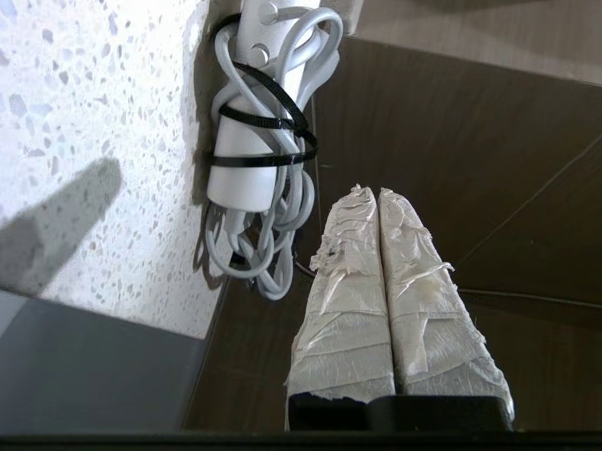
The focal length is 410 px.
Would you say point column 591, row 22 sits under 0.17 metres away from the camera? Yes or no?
No
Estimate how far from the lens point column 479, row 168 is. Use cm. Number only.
49.0
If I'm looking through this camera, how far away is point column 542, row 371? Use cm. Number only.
103.0
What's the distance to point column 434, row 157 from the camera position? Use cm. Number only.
49.4
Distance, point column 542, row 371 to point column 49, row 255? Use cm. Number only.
121.6
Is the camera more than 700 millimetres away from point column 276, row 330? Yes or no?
Yes
